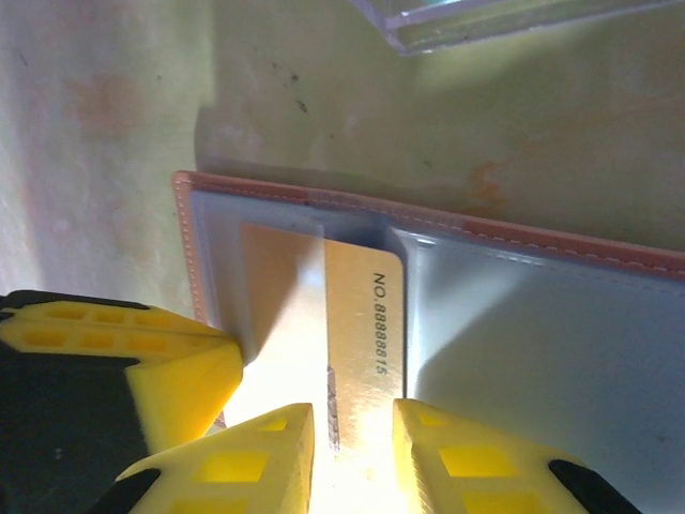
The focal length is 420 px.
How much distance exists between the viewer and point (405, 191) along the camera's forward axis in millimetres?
92

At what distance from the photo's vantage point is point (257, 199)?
0.387 feet

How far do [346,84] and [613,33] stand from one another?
52 mm

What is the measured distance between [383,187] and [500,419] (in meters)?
0.06

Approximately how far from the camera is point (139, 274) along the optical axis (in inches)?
7.60

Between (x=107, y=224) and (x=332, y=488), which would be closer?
(x=332, y=488)

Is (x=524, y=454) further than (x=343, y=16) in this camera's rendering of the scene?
No

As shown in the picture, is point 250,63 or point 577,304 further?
point 250,63

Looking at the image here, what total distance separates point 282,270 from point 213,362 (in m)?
0.04

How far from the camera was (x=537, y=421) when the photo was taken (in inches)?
3.38

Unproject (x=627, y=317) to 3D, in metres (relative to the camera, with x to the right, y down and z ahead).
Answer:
(0.047, 0.010, 0.069)

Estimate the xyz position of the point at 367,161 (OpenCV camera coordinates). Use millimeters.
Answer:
(5, -22, 96)

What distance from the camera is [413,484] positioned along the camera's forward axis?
2.66 inches

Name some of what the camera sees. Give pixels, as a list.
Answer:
- clear tray [482,21]

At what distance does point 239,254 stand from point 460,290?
0.230ft

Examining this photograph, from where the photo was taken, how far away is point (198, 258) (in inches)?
5.75

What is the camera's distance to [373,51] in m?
0.09

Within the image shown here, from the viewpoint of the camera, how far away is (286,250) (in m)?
0.11
